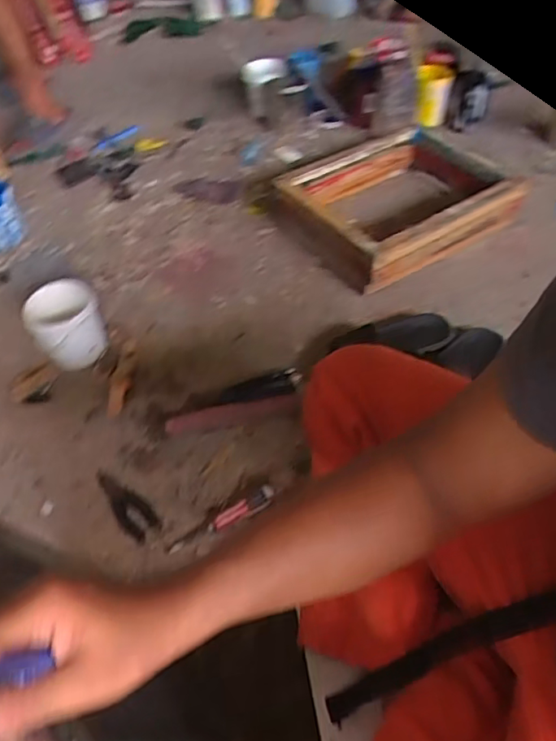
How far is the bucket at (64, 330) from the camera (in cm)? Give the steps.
Edges: (52, 281), (77, 371)
Actual size across the view ≈ 18.0 cm
Size in the image = √((77 - 52)² + (371 - 281)²) = 93 px
Focal length ≈ 560 px
Depth = focal length × actual size / size in the image = 560 × 18.0 / 93 = 108.4 cm
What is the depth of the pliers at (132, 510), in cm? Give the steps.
Edges: (96, 474), (145, 539)
Actual size across the view ≈ 13.1 cm
Size in the image = √((145 - 96)² + (539 - 474)²) = 81 px
Depth = focal length × actual size / size in the image = 560 × 13.1 / 81 = 90.6 cm
